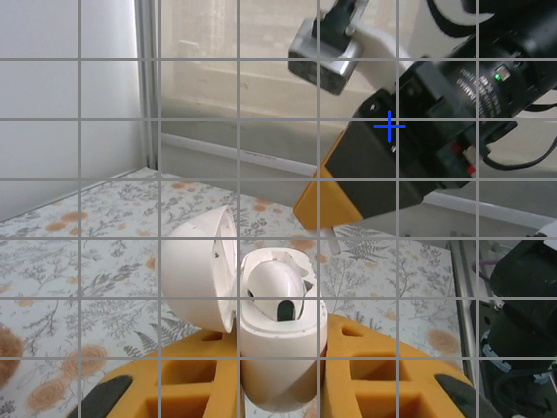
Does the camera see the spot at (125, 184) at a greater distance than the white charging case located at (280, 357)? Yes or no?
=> Yes
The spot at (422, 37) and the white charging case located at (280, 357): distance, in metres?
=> 0.718 m
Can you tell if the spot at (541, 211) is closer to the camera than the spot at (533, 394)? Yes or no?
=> No
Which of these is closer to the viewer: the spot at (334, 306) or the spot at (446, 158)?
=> The spot at (446, 158)
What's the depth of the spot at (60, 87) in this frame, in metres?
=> 0.647 m
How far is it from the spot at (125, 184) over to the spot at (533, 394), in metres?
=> 0.754 m
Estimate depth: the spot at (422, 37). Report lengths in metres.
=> 0.632 m
